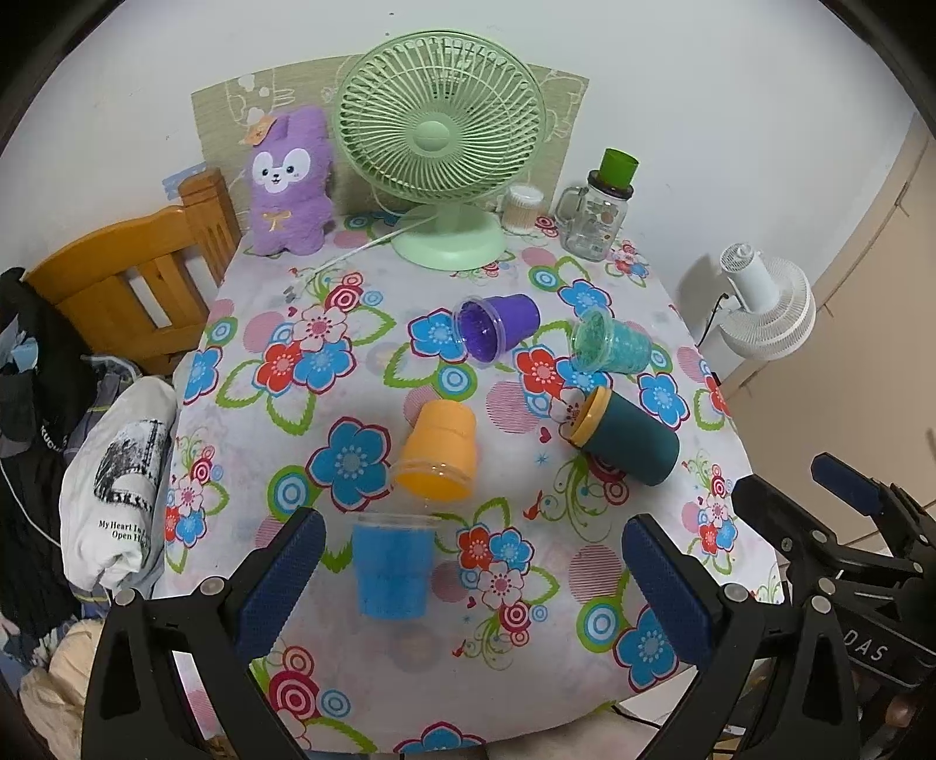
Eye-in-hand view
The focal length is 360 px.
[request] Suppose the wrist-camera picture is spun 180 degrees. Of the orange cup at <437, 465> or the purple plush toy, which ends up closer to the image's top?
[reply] the orange cup
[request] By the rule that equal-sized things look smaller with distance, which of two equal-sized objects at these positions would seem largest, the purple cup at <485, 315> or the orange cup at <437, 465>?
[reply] the orange cup
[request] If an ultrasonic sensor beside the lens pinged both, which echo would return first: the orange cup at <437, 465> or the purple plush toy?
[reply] the orange cup
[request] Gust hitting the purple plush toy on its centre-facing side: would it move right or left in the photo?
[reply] left
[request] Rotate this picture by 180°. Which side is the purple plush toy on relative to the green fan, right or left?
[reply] right
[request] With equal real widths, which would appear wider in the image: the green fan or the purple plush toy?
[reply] the green fan
